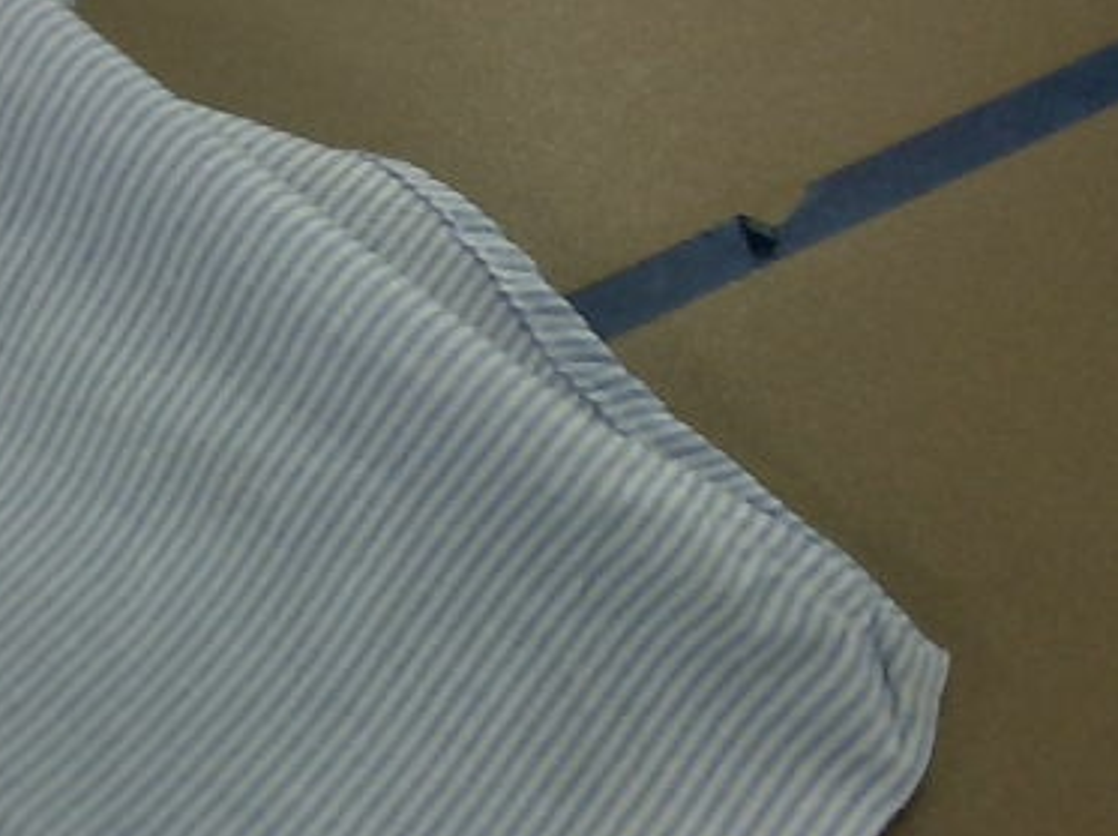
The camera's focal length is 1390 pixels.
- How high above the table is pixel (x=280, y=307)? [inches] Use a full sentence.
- Relative to the table, the height of pixel (x=280, y=307) is 1.1 in.
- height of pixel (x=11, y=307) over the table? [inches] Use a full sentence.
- Pixel (x=11, y=307) is 0.8 in above the table.
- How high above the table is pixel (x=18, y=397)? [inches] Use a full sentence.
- Pixel (x=18, y=397) is 0.6 in above the table.
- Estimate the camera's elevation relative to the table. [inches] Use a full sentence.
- The camera is 7.1 in above the table.
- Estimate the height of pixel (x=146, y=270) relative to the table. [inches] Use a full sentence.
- Measured up from the table, pixel (x=146, y=270) is at 1.1 in.
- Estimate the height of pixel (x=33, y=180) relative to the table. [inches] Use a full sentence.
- Relative to the table, the height of pixel (x=33, y=180) is 1.2 in.
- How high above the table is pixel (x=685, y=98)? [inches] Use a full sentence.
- Relative to the table, the height of pixel (x=685, y=98) is 0.0 in.
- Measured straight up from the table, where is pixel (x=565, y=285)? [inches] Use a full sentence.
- Pixel (x=565, y=285) is 0.0 in above the table.
